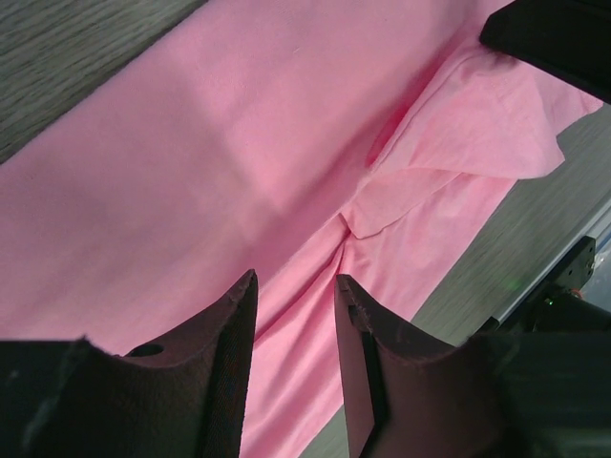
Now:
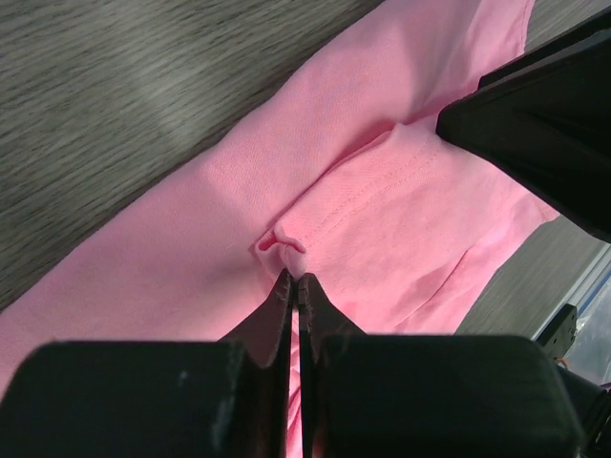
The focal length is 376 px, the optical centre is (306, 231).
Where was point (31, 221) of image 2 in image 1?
[22, 75]
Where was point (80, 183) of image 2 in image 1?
[67, 39]
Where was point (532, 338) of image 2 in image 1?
[546, 268]
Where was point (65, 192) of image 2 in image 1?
[52, 47]
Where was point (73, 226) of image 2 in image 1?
[63, 85]
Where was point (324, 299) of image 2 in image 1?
on the gripper
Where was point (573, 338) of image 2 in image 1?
[590, 272]
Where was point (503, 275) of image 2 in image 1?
[515, 195]
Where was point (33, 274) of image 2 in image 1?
[29, 131]
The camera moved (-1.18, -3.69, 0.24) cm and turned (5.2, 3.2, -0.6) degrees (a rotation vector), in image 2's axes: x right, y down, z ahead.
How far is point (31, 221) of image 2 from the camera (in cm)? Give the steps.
In image 1: (22, 75)
Lens distortion: small
With the camera's turn undone = (22, 75) rotated by (-5.2, -3.2, 0.6) degrees = (0, 105)
Parallax in y = 105 - 221 = -116 px
Pixels from centre = 105 - 231 = -126 px
Depth = (focal length * move down - pixels from centre * move ahead) / parallax = (376 * (-3.69) - (-126) * 0.24) / (-116) = (-1387.44 - (-30.24)) / (-116) = -1357.2 / (-116) = 11.7 cm
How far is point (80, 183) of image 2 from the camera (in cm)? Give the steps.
In image 1: (67, 39)
Lens distortion: small
With the camera's turn undone = (67, 39) rotated by (-5.2, -3.2, 0.6) degrees = (49, 72)
Parallax in y = 72 - 183 = -111 px
Pixels from centre = 72 - 231 = -159 px
Depth = (focal length * move down - pixels from centre * move ahead) / parallax = (376 * (-3.69) - (-159) * 0.24) / (-111) = (-1387.44 - (-38.16)) / (-111) = -1349.28 / (-111) = 12.2 cm
